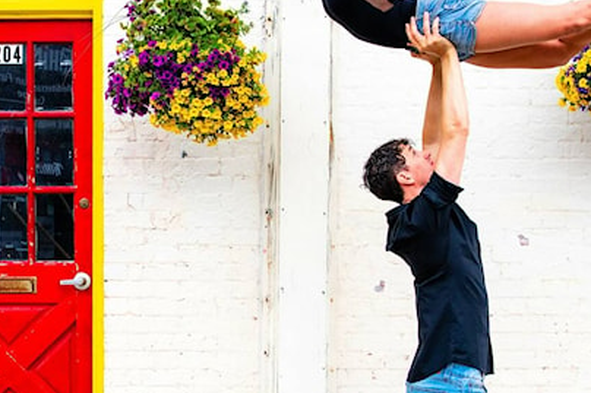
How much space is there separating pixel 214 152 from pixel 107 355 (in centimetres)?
103

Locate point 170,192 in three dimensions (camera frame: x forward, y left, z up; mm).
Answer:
(4992, 561, 20)

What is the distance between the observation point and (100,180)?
510cm

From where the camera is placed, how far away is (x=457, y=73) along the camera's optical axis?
12.7 feet

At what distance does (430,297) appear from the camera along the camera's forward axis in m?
4.08

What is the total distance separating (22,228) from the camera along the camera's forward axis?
5182 mm

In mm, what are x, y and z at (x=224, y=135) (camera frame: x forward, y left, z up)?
(4569, 291, 251)

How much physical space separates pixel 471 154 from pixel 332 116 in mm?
647

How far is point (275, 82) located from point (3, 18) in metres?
1.32

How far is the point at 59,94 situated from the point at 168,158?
66 centimetres

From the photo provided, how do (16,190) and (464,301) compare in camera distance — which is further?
(16,190)

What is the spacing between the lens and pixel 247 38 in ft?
16.4

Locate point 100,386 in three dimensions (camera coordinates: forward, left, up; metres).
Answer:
(5.08, 0.90, -0.88)

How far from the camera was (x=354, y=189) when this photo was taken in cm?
511

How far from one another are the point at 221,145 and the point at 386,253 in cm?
90

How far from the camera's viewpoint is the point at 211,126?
446 cm

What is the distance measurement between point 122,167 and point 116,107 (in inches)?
17.1

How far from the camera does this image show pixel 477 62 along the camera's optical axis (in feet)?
13.5

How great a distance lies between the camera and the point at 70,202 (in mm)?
5212
